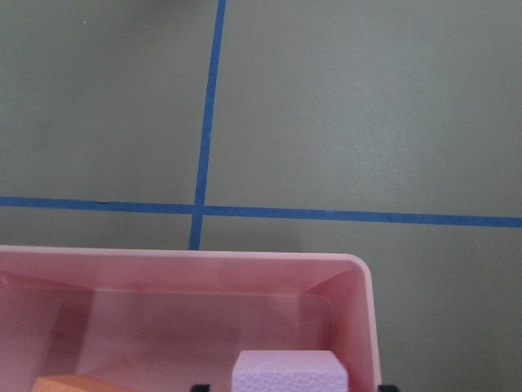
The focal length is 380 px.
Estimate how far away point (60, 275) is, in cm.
30.0
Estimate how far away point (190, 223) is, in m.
0.365
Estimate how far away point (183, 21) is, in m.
0.473
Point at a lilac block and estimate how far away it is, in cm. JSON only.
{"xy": [259, 371], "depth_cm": 19.7}
